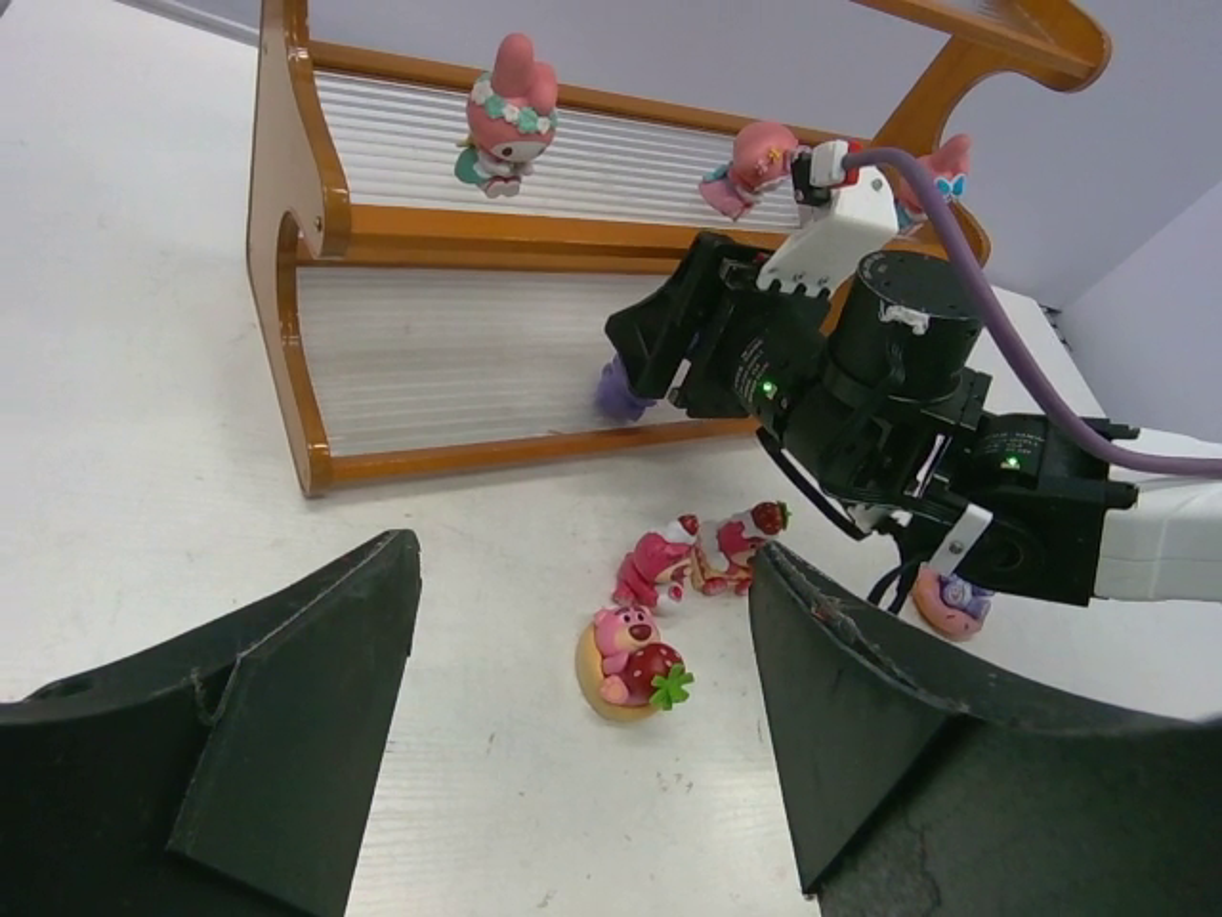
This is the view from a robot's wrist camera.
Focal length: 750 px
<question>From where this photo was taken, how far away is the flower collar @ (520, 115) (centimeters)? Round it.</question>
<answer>It's 34 cm away.</answer>
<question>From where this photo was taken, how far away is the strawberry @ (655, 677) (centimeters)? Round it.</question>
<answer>It's 38 cm away.</answer>
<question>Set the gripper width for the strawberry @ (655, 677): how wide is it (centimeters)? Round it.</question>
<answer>Approximately 3 cm.</answer>
